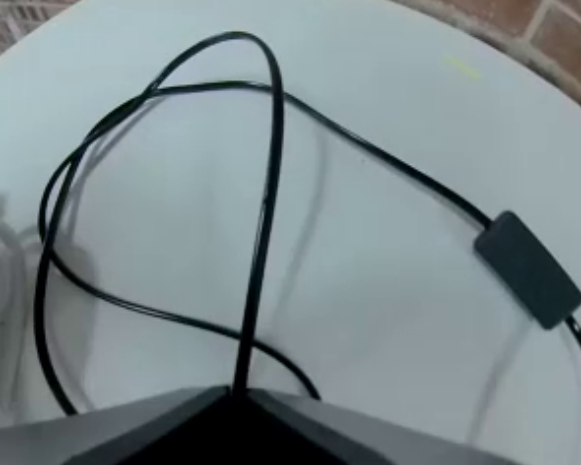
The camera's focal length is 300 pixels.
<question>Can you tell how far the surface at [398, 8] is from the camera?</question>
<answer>26.7 cm</answer>
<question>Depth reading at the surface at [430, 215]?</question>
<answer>15.3 cm</answer>
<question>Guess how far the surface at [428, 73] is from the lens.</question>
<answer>21.4 cm</answer>
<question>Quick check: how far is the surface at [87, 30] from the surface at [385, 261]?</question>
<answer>32.0 cm</answer>
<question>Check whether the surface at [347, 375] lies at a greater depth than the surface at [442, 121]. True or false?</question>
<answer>false</answer>
